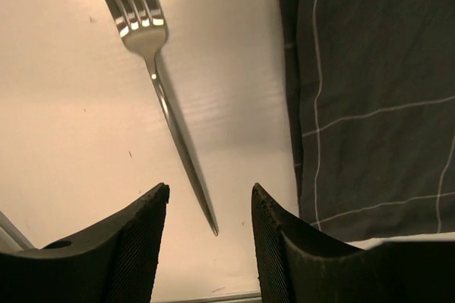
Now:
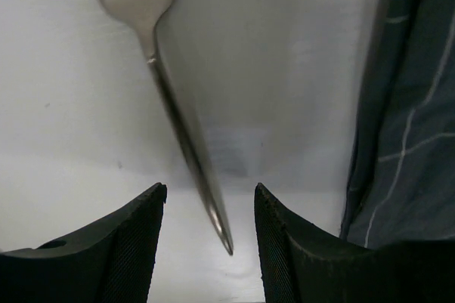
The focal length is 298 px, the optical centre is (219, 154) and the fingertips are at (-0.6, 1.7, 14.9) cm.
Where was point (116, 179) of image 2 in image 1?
[128, 167]
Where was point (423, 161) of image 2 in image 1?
[336, 138]
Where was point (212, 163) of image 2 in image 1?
[196, 153]
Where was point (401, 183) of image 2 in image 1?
[324, 155]
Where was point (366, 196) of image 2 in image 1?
[303, 168]
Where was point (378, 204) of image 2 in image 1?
[315, 175]
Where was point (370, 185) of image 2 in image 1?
[303, 157]
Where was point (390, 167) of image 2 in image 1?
[312, 141]
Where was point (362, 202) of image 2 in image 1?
[303, 174]
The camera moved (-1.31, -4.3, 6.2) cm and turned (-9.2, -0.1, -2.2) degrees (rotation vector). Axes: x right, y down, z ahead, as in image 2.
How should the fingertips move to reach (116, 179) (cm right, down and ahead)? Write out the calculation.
Same point in image 1: (128, 167)
Lens distortion: small
With the camera's turn undone = (128, 167) rotated by (9.2, 0.1, 2.2) degrees = (128, 115)
Parallax in y = 115 − 179 = -64 px
Pixels from centre = 115 − 154 = -39 px
Depth = (focal length × move down − pixels from centre × move ahead) ÷ parallax = (298 × (-4.3) − (-39) × 6.2) ÷ (-64) = (-1281.4 − (-241.8)) ÷ (-64) = -1039.6 ÷ (-64) = 16.2 cm
Right of the camera = (x − centre x) × depth ÷ focal length = (116 − 219) × 16.2 ÷ 298 = -5.6 cm
Down from the camera = (y − centre y) × depth ÷ focal length = (179 − 154) × 16.2 ÷ 298 = 1.4 cm
From the fingertips = (right, down, depth) − fingertips = (-5.6, 1.4, 16.2) − (-0.6, 1.7, 14.9) = (-5.0, -0.3, 1.3) cm
Between the fingers? maybe
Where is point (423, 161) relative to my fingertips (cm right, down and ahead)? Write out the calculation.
Same point in image 1: (336, 138)
Lens distortion: small
With the camera's turn undone = (336, 138) rotated by (9.2, 0.1, 2.2) degrees = (340, 94)
Parallax in x = 340 − 423 = -83 px
Pixels from centre = 340 − 219 = 121 px
Depth = (focal length × move right − pixels from centre × move ahead) ÷ parallax = (298 × (-1.31) − 121 × 6.2) ÷ (-83) = (-390.38 − 750.2) ÷ (-83) = -1140.58 ÷ (-83) = 13.7 cm
Right of the camera = (x − centre x) × depth ÷ focal length = (423 − 219) × 13.7 ÷ 298 = 9.4 cm
Down from the camera = (y − centre y) × depth ÷ focal length = (161 − 154) × 13.7 ÷ 298 = 0.3 cm
From the fingertips = (right, down, depth) − fingertips = (9.4, 0.3, 13.7) − (-0.6, 1.7, 14.9) = (10.0, -1.4, -1.2) cm
Between the fingers? no
